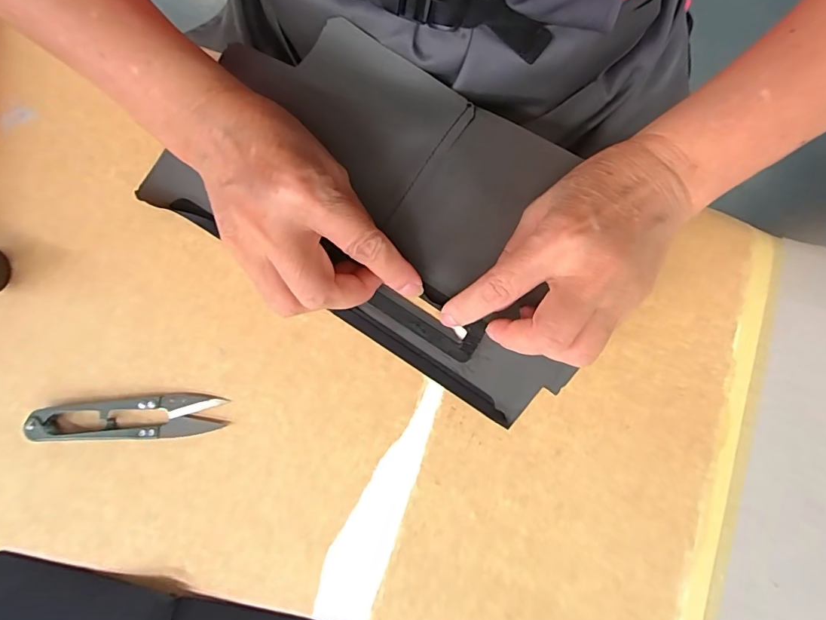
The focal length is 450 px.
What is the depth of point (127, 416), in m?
0.245
